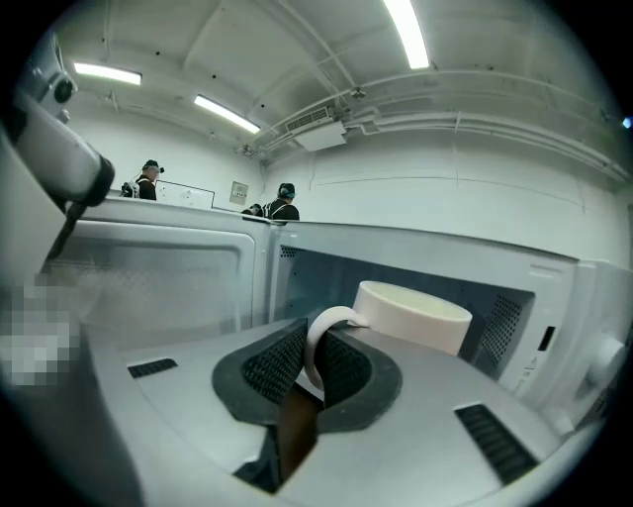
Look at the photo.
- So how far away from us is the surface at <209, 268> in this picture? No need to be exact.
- 0.16 m
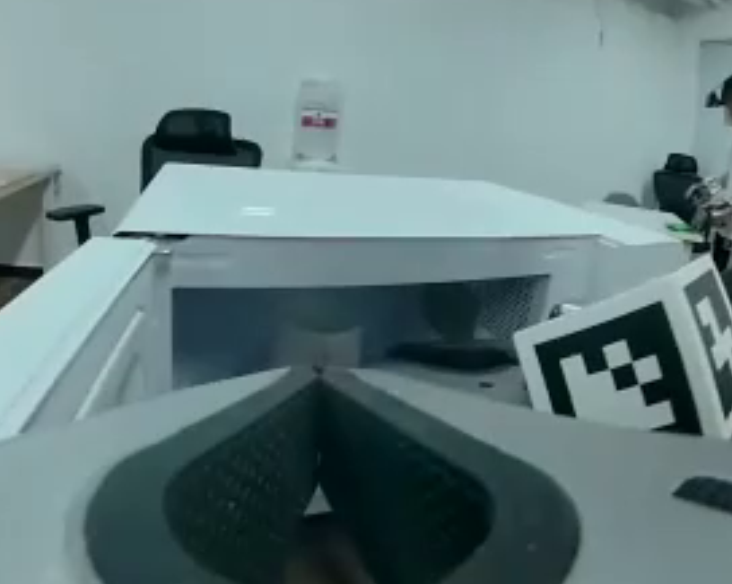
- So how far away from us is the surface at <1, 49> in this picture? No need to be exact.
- 1.43 m
